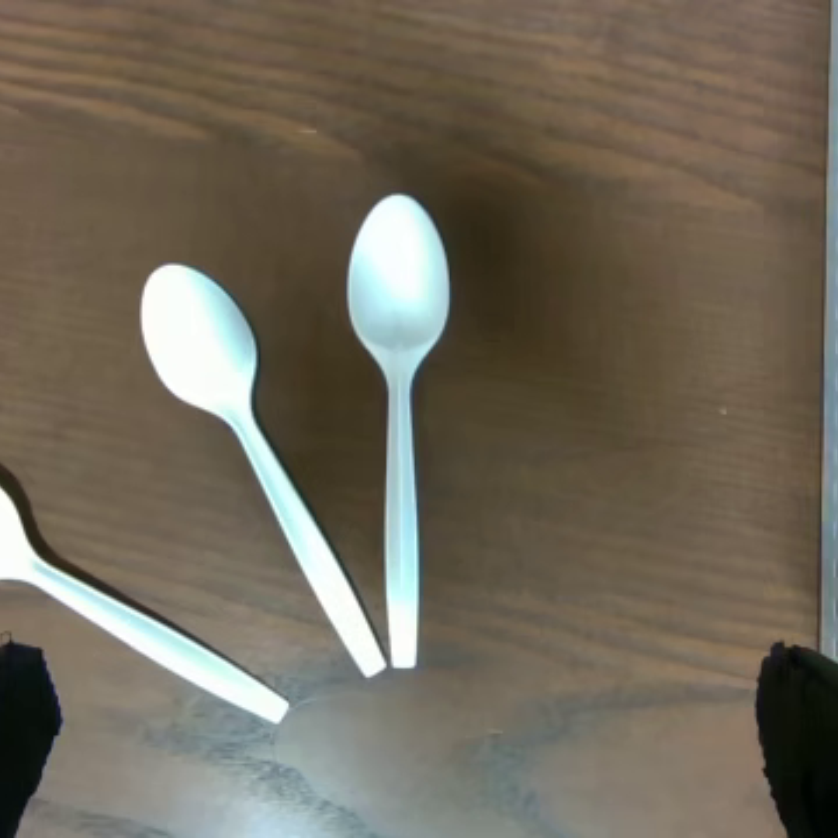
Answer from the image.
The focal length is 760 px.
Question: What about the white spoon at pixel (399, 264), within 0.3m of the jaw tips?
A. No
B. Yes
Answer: B.

